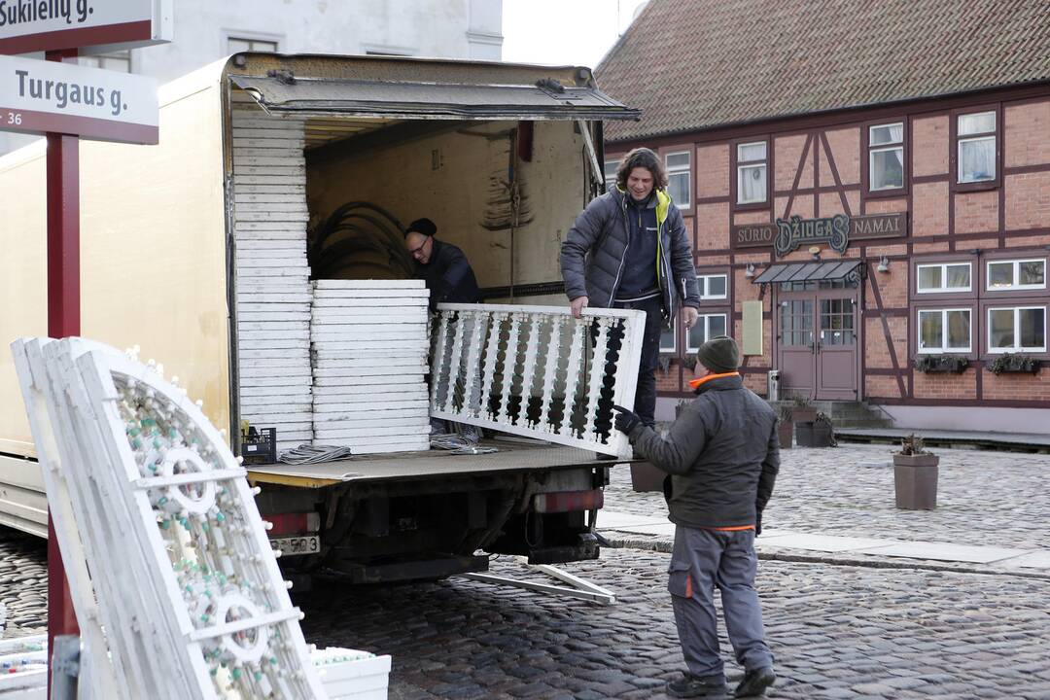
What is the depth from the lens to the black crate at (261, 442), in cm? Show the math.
Edges: (253, 425), (253, 464)
Real size parallel to the image plane ~ 20.6 cm
Size in the image = 464 - 425 = 39 px
Focal length ~ 1450 px
Depth = focal length * real size / size in the image = 1450 * 20.6 / 39 = 765.9 cm
